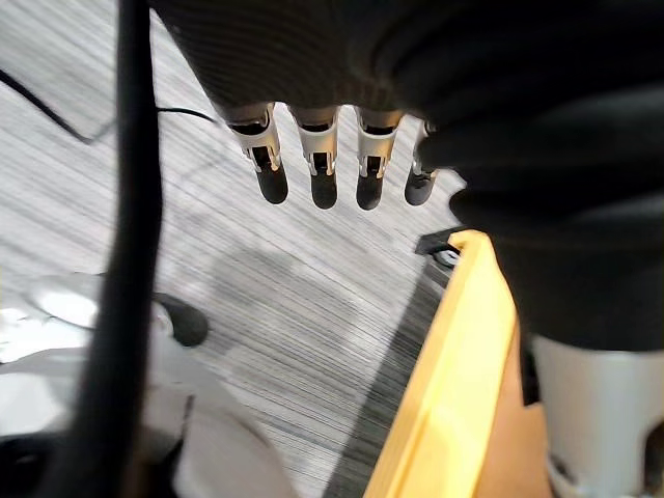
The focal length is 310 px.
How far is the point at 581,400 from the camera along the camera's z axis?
0.222 feet

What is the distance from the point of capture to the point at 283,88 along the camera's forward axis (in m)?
0.084

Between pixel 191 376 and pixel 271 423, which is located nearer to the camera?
pixel 191 376

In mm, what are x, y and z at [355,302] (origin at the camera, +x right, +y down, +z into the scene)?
(29, 95, 687)

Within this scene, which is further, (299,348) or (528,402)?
(299,348)

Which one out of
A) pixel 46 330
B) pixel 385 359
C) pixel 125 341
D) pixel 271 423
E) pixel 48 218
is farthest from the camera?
pixel 385 359

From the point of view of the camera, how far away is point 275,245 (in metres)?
0.622

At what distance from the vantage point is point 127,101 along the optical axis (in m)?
0.107

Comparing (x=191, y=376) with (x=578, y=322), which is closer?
(x=578, y=322)

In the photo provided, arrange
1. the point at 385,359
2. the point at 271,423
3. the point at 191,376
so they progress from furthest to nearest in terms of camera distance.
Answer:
the point at 385,359 → the point at 271,423 → the point at 191,376

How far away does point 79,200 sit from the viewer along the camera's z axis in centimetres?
49.7

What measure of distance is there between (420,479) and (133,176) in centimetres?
54.4

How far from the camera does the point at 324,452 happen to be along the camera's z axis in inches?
24.67

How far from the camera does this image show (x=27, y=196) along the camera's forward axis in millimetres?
470

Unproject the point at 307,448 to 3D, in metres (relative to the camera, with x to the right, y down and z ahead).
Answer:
(-0.068, 0.369, 0.613)

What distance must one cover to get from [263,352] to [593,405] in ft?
1.914

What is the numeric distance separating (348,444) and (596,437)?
0.679 metres

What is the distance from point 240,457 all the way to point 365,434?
0.647 m

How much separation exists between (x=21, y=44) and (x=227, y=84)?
68.8 cm

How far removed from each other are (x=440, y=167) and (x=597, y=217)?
0.111 ft

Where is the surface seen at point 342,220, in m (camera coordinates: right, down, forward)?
(0.001, -0.086, 0.694)

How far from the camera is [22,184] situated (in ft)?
1.535

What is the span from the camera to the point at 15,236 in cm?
45.9
